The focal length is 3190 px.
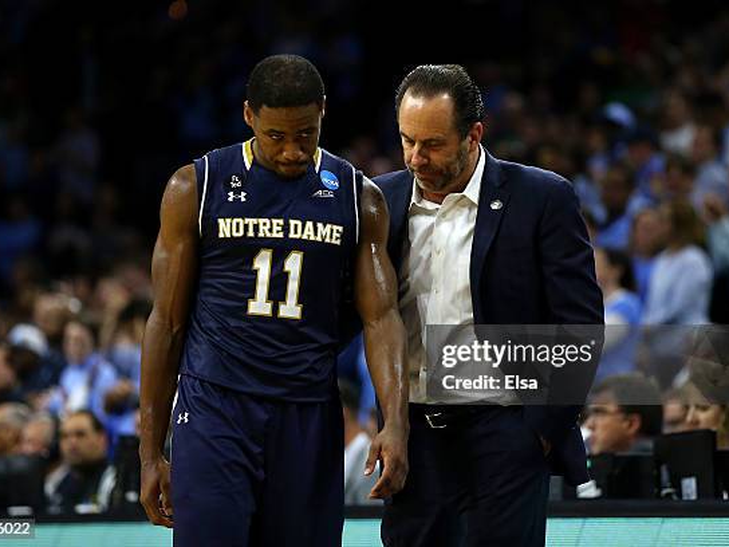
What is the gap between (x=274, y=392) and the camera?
9296 mm

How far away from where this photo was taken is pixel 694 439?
11.8 meters

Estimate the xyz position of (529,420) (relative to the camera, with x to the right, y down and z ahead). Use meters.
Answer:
(0.50, 0.45, 9.71)

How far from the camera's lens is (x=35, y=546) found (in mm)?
12675

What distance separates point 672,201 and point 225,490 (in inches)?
413

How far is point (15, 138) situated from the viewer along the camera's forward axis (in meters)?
30.8

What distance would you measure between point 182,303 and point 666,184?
11926mm

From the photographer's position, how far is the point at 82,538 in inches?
503

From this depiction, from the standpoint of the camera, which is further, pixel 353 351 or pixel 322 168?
pixel 353 351

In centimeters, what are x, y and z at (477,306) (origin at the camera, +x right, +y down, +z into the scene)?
(35, 10, 981)

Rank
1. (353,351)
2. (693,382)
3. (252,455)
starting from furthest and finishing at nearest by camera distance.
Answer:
(353,351)
(693,382)
(252,455)

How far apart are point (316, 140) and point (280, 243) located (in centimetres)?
33

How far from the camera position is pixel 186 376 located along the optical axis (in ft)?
31.0

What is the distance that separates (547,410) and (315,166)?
1.02 m

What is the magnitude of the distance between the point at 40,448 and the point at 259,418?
7.95 meters

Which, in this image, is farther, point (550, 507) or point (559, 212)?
point (550, 507)

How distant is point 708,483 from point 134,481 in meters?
2.85

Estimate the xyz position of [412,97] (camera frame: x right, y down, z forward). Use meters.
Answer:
(0.14, -0.53, 9.63)

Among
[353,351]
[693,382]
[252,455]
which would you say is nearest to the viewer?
[252,455]

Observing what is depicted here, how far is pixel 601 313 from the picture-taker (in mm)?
9753

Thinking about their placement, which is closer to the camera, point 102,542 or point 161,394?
point 161,394

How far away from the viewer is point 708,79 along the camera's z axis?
25.3 meters

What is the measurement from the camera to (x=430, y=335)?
32.7 feet
